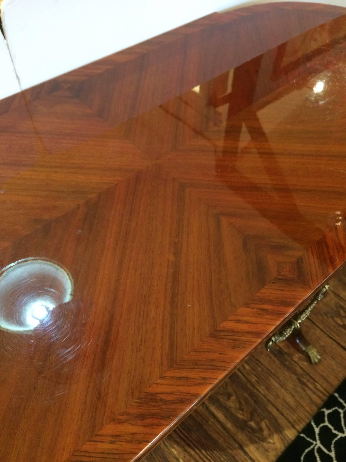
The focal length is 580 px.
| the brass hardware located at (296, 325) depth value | 99.4 cm |
